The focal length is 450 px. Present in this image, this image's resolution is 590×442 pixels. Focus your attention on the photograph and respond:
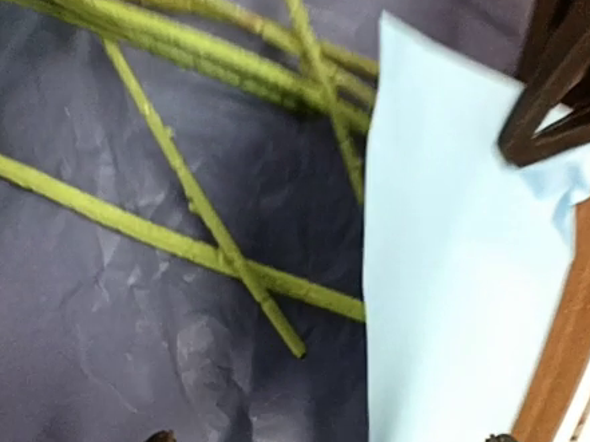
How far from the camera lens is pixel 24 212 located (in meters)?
0.146

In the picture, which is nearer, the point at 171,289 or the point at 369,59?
the point at 171,289

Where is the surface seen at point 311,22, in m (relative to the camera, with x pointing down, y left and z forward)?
(-0.089, -0.006, 0.189)

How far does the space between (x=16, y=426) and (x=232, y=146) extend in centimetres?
13.3

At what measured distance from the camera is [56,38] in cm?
15.9

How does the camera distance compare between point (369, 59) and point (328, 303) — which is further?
point (369, 59)

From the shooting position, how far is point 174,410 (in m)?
0.146

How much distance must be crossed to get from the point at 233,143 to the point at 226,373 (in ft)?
0.278

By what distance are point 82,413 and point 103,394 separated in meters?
0.011

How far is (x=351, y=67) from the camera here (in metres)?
0.189

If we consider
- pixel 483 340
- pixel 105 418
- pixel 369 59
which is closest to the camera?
pixel 105 418

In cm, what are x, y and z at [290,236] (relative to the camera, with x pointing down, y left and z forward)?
(0.6, 0.1, 16.9)

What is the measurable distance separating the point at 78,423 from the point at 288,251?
0.101m

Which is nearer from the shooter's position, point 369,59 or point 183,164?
point 183,164

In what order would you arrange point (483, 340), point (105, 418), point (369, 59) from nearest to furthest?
point (105, 418) → point (483, 340) → point (369, 59)

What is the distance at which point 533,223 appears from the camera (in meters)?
0.179

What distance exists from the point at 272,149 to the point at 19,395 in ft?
0.438

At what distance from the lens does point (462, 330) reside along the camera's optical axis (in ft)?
0.511

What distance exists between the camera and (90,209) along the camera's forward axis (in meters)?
0.151

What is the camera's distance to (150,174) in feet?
0.524

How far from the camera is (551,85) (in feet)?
0.446

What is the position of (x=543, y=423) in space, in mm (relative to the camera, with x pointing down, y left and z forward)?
(101, -122, 183)

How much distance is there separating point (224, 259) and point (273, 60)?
0.083 m
